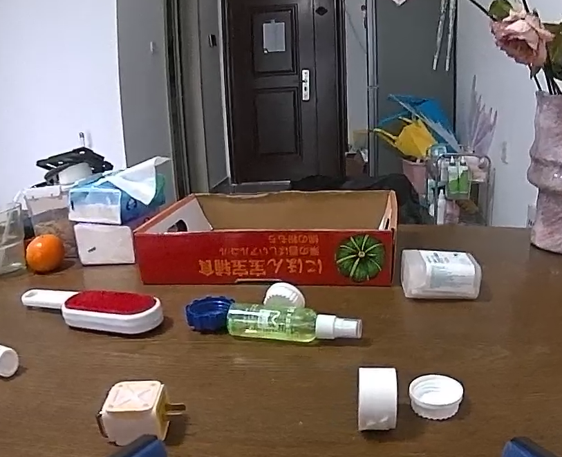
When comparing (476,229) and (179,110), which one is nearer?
(476,229)

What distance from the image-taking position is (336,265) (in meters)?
0.60

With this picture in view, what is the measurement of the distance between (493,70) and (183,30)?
2.88 metres

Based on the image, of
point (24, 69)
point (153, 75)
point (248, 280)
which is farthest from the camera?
point (153, 75)

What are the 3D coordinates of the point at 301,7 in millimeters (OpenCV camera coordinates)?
(143, -2148, 4651)

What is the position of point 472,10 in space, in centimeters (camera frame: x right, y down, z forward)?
(97.2, -120.7, 245.5)

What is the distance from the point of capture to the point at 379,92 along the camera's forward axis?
314.3 centimetres

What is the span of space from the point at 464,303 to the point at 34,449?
0.45 metres

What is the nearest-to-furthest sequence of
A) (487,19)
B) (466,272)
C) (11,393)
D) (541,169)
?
(11,393) → (466,272) → (541,169) → (487,19)

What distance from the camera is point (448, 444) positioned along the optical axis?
1.053 ft

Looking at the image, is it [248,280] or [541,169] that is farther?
[541,169]

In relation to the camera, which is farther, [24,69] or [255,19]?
[255,19]

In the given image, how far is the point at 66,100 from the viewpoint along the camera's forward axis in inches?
115.31

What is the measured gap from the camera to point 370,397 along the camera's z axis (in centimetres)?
32.6

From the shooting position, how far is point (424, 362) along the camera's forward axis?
1.409 feet

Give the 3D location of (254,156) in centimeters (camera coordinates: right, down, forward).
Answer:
(-26.6, -71.9, 510.8)

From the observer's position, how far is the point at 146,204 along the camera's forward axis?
0.76 meters

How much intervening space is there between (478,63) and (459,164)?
0.74 m

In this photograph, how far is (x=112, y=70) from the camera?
9.381 feet

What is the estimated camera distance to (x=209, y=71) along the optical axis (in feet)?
15.06

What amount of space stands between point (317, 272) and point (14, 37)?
315.5cm

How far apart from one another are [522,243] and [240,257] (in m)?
0.43

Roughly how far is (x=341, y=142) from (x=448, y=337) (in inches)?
181.30
